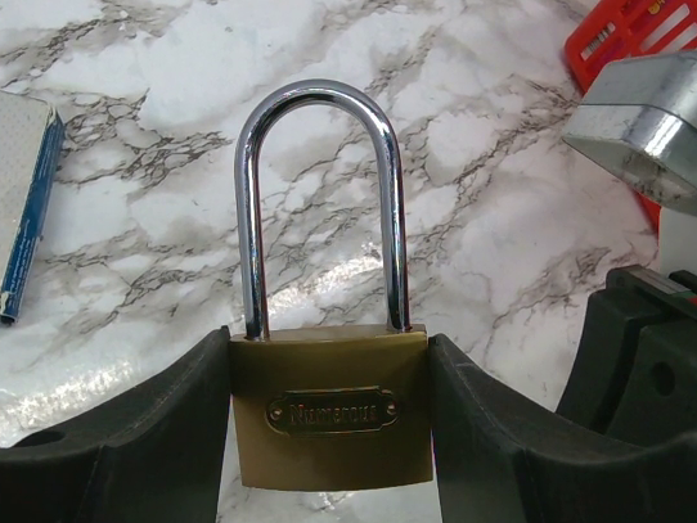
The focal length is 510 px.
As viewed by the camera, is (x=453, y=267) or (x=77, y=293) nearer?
(x=77, y=293)

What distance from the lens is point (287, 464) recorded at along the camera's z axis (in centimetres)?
13.7

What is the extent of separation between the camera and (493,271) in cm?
36.5

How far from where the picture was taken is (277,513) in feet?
0.908

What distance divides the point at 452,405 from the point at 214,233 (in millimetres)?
231

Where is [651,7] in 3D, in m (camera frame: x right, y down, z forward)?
(0.211, -0.178, 0.353)

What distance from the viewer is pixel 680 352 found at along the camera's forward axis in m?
0.106

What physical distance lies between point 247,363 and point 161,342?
164mm

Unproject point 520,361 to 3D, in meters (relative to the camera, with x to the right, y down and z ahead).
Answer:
(0.122, 0.071, 0.353)

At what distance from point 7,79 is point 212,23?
0.128m

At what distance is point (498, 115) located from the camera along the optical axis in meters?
0.404

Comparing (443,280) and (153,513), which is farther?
(443,280)

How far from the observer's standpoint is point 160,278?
0.289 meters

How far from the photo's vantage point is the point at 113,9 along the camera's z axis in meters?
0.321

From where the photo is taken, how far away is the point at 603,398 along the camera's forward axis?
0.130 metres

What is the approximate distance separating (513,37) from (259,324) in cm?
39.4

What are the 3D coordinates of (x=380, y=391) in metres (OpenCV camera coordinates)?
(0.009, 0.035, 0.136)

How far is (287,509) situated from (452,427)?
0.696 feet

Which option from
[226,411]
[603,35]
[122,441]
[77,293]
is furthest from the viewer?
[603,35]

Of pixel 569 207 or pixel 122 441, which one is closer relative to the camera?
pixel 122 441

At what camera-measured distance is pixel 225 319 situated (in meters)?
0.295

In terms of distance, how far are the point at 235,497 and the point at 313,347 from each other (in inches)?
7.17

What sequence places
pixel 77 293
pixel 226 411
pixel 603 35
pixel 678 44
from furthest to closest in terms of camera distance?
pixel 603 35, pixel 678 44, pixel 77 293, pixel 226 411
